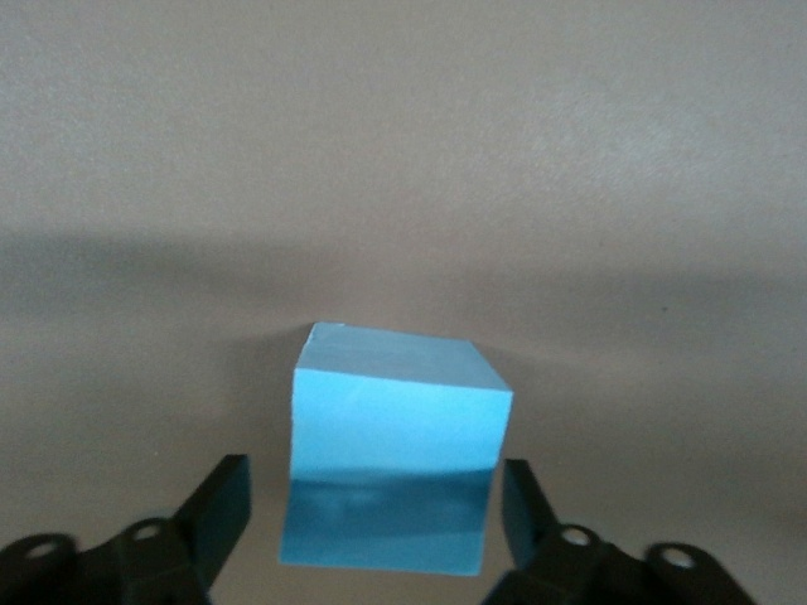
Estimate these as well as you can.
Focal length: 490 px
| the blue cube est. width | 5.9 centimeters |
